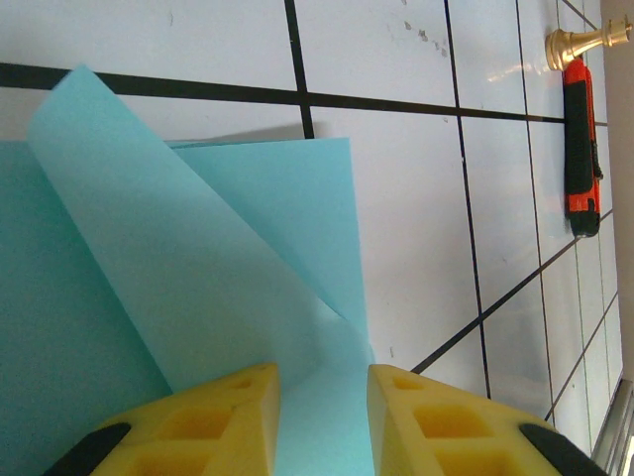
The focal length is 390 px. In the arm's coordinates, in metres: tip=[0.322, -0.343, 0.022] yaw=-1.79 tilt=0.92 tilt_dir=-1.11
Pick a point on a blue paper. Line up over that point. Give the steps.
Blue paper: at (214, 304)
Spot straight below the gripper: (303, 377)
Gap right in the image: about -0.025 m
Gap up in the image: about 0.020 m
Image right, in the arm's axes = (cos(yaw), sin(yaw)) = (cos(-1.79), sin(-1.79)) = (-0.217, -0.976)
Image up, in the arm's axes = (-sin(yaw), cos(yaw)) = (0.976, -0.217)
Move = gap right * image right + gap up * image up = -0.025 * (-0.217, -0.976) + 0.020 * (0.976, -0.217) = (0.025, 0.020) m
Goal = tip + move = (0.322, -0.343) + (0.025, 0.020) = (0.347, -0.323) m
Length of the move = sqrt(0.025^2 + 0.020^2) = 0.032 m
Lined up to begin with (within 0.02 m)? 0.032 >= 0.02, so no
